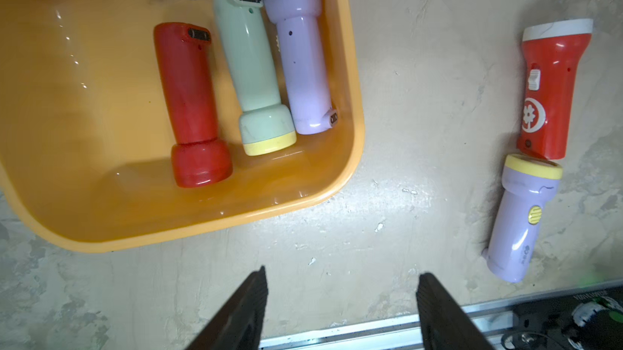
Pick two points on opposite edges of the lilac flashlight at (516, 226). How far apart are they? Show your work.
True size: about 12.1 cm
Opposite edges: (501, 278), (536, 158)
Size in the image = sqrt((536 - 501)^2 + (278 - 158)^2) = 125 px
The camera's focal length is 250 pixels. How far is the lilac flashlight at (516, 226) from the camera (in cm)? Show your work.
Depth = focal length * true size / size in the image = 250 * 12.1 / 125 = 24.2 cm
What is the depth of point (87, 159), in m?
0.225
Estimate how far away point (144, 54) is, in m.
0.222
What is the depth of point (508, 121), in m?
0.266
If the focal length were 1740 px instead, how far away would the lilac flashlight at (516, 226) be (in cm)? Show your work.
Depth = focal length * true size / size in the image = 1740 * 12.1 / 125 = 168.4 cm
